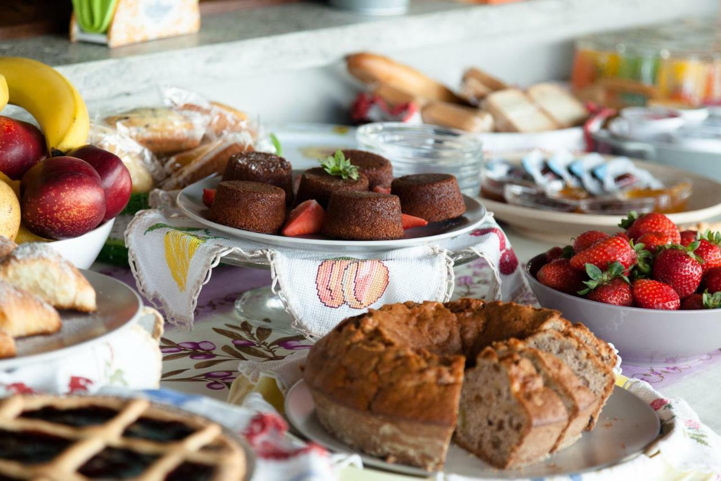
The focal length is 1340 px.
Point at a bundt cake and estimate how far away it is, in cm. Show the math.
Position in the image: (459, 380)
Endpoints: (306, 380), (613, 380)
Apparent size = 613 − 306 = 307 px
True size ≈ 22.4 cm
Distance = focal length × true size ÷ apparent size = 1340 × 22.4 ÷ 307 = 97.8 cm
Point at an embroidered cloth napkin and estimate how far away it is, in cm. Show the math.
Position in the image: (307, 274)
Endpoints: (131, 262), (526, 282)
Apparent size = √((526 − 131)² + (282 − 262)²) = 396 px
True size ≈ 35.6 cm
Distance = focal length × true size ÷ apparent size = 1340 × 35.6 ÷ 396 = 120.5 cm
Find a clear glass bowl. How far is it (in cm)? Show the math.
Position in the image: (426, 151)
Endpoints: (357, 132), (481, 165)
Apparent size = √((481 − 357)² + (165 − 132)²) = 128 px
True size ≈ 15.7 cm
Distance = focal length × true size ÷ apparent size = 1340 × 15.7 ÷ 128 = 164.4 cm
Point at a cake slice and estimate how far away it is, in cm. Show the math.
Position in the image: (508, 411)
Endpoints: (481, 353), (532, 462)
Apparent size = √((532 − 481)² + (462 − 353)²) = 120 px
True size ≈ 8.6 cm
Distance = focal length × true size ÷ apparent size = 1340 × 8.6 ÷ 120 = 96.0 cm
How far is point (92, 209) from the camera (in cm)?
118.3
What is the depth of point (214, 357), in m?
1.21
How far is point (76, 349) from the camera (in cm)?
94.2
